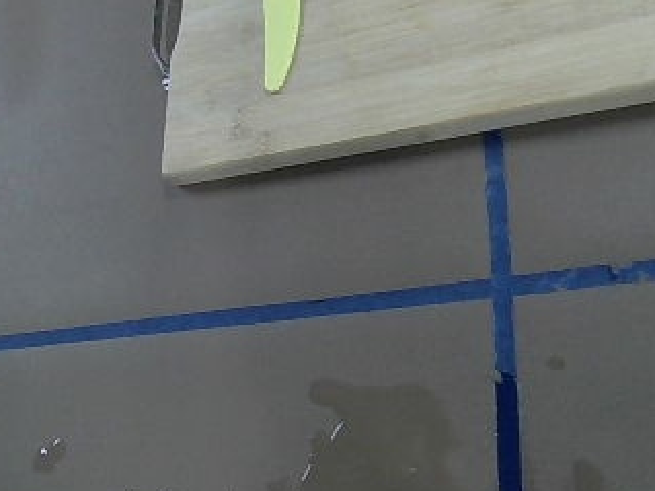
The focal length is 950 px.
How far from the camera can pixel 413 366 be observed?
0.472 metres

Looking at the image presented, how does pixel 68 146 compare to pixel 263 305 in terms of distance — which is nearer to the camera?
pixel 263 305

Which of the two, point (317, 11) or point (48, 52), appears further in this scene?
point (48, 52)

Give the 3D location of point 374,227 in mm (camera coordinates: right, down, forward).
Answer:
(24, -9, 507)

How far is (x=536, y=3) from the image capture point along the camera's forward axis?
0.498 meters

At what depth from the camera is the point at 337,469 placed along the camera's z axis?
18.40 inches

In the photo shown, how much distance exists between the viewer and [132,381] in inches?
20.91

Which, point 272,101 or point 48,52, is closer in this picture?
point 272,101

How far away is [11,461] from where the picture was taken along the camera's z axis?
54.5 centimetres

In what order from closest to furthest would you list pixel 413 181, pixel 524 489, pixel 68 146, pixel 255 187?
pixel 524 489, pixel 413 181, pixel 255 187, pixel 68 146

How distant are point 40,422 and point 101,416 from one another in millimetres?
45

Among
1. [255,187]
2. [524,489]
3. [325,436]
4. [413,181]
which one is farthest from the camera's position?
[255,187]

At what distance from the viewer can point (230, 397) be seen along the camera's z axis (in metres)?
0.504

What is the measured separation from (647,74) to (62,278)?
0.343 m

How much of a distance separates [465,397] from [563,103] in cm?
14.8

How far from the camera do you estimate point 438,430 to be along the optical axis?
1.498ft

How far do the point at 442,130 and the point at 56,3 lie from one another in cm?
31.8

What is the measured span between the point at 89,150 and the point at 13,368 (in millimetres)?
148

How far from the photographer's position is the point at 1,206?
619 millimetres

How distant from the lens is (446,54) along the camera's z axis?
0.507 metres

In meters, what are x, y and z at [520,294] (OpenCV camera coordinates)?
(0.091, 0.024, 0.465)

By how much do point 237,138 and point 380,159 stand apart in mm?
83

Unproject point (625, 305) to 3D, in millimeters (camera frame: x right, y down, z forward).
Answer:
(132, 27, 446)
